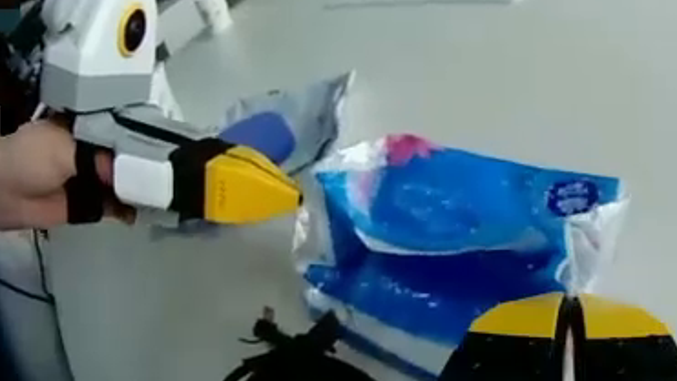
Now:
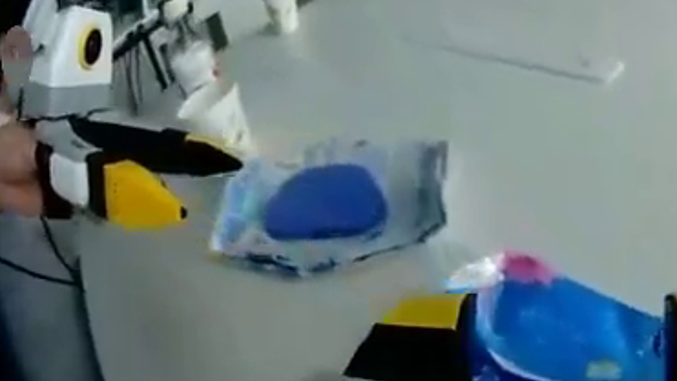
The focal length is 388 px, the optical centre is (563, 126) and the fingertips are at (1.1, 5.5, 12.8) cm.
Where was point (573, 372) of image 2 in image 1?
[453, 239]
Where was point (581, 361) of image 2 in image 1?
[462, 227]
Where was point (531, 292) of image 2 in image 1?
[413, 170]
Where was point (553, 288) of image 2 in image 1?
[434, 160]
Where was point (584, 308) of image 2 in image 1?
[468, 174]
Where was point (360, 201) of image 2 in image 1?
[270, 139]
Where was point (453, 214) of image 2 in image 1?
[349, 126]
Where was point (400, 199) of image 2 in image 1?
[306, 128]
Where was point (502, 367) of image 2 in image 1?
[370, 247]
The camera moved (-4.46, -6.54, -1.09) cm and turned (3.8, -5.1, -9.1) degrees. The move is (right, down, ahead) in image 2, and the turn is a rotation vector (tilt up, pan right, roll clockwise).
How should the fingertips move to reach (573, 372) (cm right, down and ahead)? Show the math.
Same point in image 1: (453, 239)
Lens distortion: too large to triangulate
Depth by eye ≈ 15.6 cm
Right of the camera ≈ 0.5 cm
Down from the camera ≈ 11.7 cm
From the fingertips = (right, down, depth) - fingertips = (0.5, 11.7, 15.6) - (1.1, 5.5, 12.8) = (-0.6, 6.2, 2.8) cm
Is that point where the fingertips would close? no
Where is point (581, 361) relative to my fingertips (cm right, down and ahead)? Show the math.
Same point in image 1: (462, 227)
Lens distortion: too large to triangulate
Depth by eye ≈ 16.4 cm
Right of the camera ≈ 0.9 cm
Down from the camera ≈ 11.6 cm
From the fingertips = (right, down, depth) - fingertips = (0.9, 11.6, 16.4) - (1.1, 5.5, 12.8) = (-0.2, 6.1, 3.6) cm
Is that point where the fingertips would close? no
